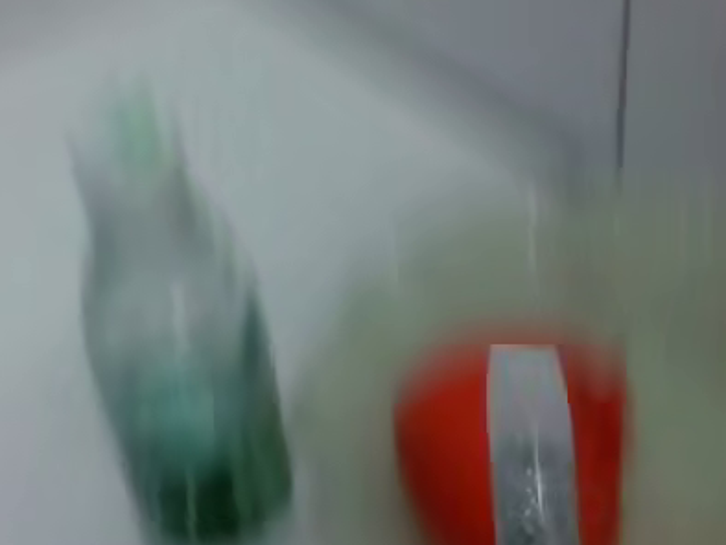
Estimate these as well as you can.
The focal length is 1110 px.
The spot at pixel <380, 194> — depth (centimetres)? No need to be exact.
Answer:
Close to 57 centimetres.
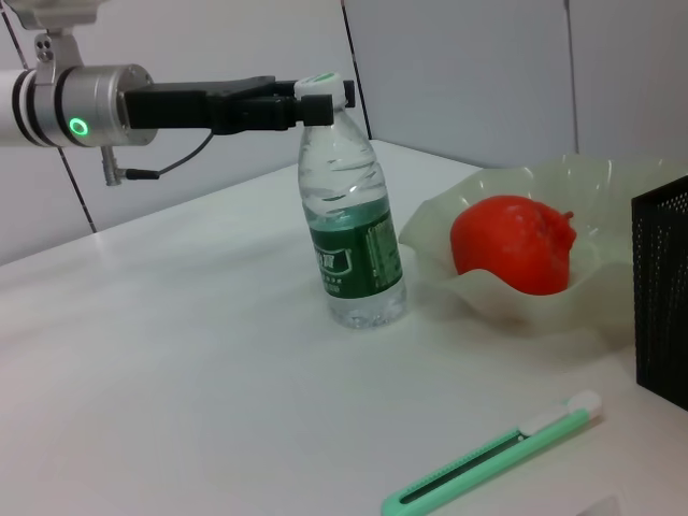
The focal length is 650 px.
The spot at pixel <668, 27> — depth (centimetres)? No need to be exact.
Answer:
Close to 47 centimetres.
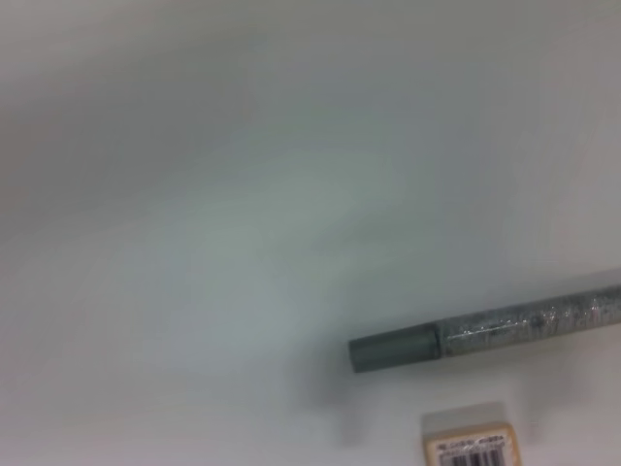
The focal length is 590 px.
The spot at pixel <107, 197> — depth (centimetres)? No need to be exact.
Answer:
Close to 24 centimetres.
